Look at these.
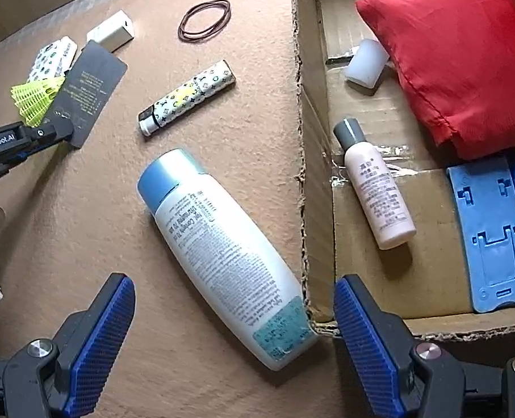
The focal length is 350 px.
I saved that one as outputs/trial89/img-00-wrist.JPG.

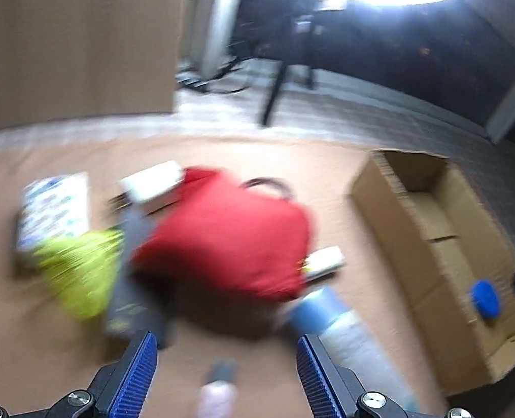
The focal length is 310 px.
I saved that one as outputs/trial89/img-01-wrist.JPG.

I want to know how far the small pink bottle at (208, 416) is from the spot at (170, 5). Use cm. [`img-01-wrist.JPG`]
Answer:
37.9 centimeters
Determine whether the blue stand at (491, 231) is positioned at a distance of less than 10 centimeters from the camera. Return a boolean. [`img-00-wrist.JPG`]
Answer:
false
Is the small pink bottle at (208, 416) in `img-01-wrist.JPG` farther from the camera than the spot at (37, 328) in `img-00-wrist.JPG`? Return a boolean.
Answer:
false
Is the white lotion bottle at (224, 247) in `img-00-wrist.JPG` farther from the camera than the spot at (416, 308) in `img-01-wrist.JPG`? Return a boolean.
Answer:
false
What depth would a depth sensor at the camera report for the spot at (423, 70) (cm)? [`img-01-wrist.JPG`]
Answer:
60.0 centimeters
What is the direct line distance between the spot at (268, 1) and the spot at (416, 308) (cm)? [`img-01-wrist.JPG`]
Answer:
42.6 centimeters
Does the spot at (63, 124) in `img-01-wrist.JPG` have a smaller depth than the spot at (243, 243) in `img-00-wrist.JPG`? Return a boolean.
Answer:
false
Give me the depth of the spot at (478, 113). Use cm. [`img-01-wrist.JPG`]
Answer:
75.1 centimeters
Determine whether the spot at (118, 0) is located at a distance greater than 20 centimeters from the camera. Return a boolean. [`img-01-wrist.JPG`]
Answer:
true
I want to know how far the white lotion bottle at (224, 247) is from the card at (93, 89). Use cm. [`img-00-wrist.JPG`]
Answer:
21.4 centimeters
